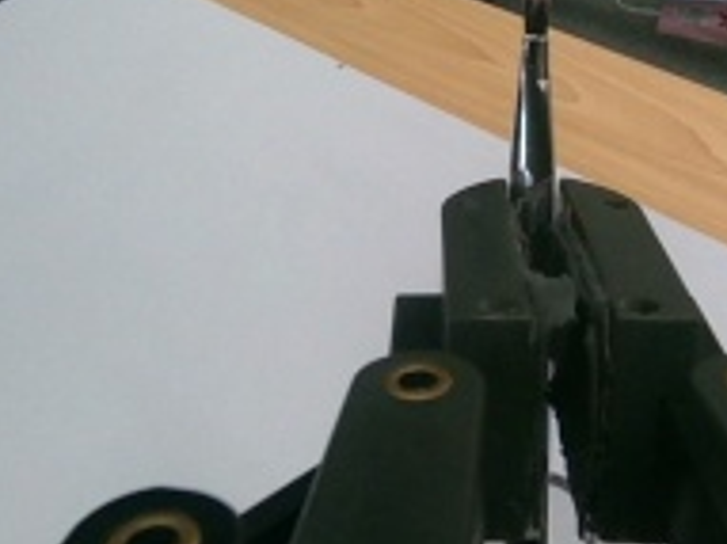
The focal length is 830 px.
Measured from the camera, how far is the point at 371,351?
0.916ft

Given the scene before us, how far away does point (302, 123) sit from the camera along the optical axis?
1.176 feet

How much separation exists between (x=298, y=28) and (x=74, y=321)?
0.210m

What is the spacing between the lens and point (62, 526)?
0.258 metres

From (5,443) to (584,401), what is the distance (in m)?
0.243

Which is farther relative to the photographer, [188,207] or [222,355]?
[188,207]

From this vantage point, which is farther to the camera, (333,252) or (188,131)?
(188,131)

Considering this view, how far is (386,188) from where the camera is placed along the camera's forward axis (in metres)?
0.326

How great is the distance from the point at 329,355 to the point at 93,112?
18.2cm

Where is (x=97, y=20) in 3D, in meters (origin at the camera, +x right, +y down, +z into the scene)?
(-0.136, -0.130, 0.435)

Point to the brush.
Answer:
[534, 81]

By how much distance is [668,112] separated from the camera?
35.8cm

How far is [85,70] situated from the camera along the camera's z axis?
1.339 ft

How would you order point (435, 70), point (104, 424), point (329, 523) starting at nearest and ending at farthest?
point (329, 523) < point (104, 424) < point (435, 70)

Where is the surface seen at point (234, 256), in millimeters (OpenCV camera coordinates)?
(-47, -6, 316)

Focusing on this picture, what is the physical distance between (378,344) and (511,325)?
20.2 cm

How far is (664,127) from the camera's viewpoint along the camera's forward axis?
13.89 inches

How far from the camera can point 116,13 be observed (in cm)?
43.8
